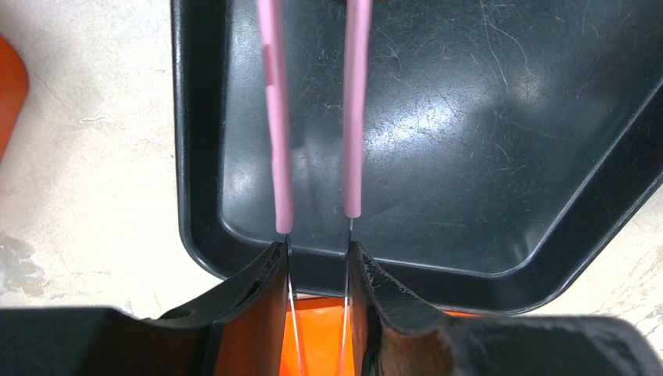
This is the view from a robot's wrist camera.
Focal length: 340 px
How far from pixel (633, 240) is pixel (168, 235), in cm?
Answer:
31.0 cm
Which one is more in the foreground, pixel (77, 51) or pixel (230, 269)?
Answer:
Pixel (77, 51)
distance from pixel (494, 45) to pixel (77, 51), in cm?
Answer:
19.3 cm
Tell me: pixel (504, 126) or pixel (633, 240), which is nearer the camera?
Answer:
Pixel (504, 126)
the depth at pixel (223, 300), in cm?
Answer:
8.1 cm
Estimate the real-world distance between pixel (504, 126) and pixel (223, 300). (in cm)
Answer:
16.3 cm
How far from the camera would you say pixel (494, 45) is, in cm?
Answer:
15.5 cm
